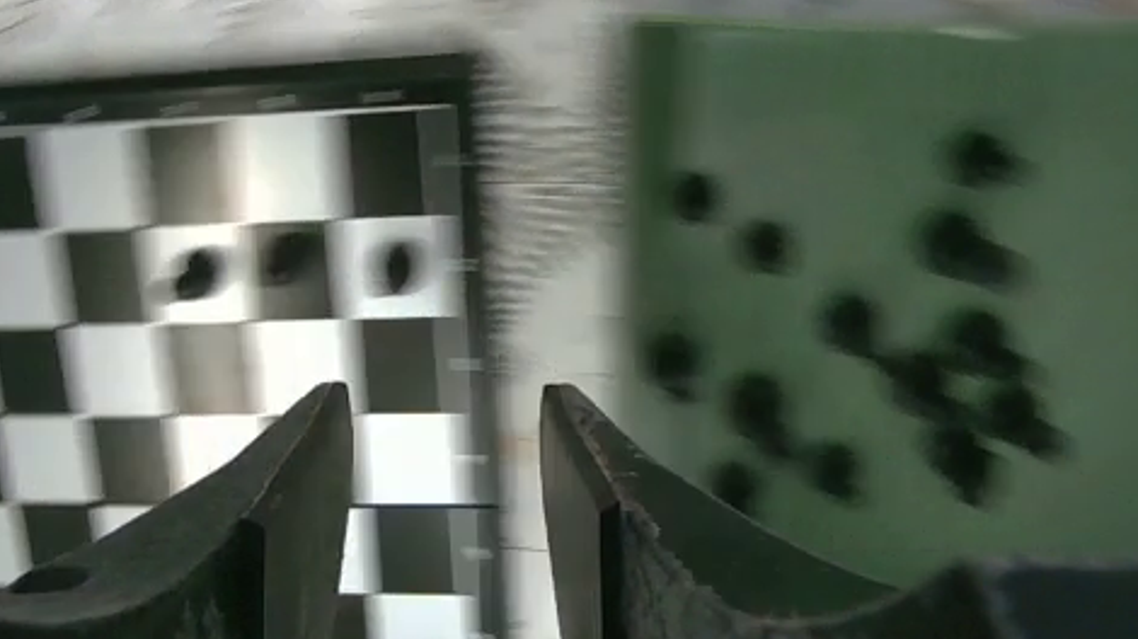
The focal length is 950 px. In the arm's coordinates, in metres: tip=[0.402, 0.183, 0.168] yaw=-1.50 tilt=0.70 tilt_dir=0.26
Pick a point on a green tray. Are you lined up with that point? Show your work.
Green tray: pixel (824, 134)
Spot straight below the gripper: (520, 262)
Gap right in the picture ≈ 0.089 m
Gap up in the picture ≈ 0.040 m
Picture right, in the arm's axes = (cos(yaw), sin(yaw)) = (cos(-1.50), sin(-1.50)) = (0.071, -0.997)
Picture up, in the arm's axes = (-sin(yaw), cos(yaw)) = (0.997, 0.071)
Move = gap right * picture right + gap up * picture up = 0.089 * (0.071, -0.997) + 0.040 * (0.997, 0.071) = (0.046, -0.086) m
Goal = tip + move = (0.402, 0.183) + (0.046, -0.086) = (0.448, 0.097) m
Length of the move = sqrt(0.046^2 + (-0.086)^2) = 0.098 m
Lined up (within 0.02 m)? 0.098 >= 0.02, so no
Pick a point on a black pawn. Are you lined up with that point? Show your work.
Black pawn: pixel (202, 269)
Spot straight below the gripper: (520, 262)
Gap right in the picture ≈ -0.098 m
Gap up in the picture ≈ -0.001 m
Picture right, in the arm's axes = (cos(yaw), sin(yaw)) = (cos(-1.50), sin(-1.50)) = (0.071, -0.997)
Picture up, in the arm's axes = (-sin(yaw), cos(yaw)) = (0.997, 0.071)
Move = gap right * picture right + gap up * picture up = -0.098 * (0.071, -0.997) + (-0.001) * (0.997, 0.071) = (-0.008, 0.098) m
Goal = tip + move = (0.402, 0.183) + (-0.008, 0.098) = (0.394, 0.281) m
Length of the move = sqrt((-0.008)^2 + 0.098^2) = 0.098 m
Lined up (within 0.02 m)? 0.098 >= 0.02, so no
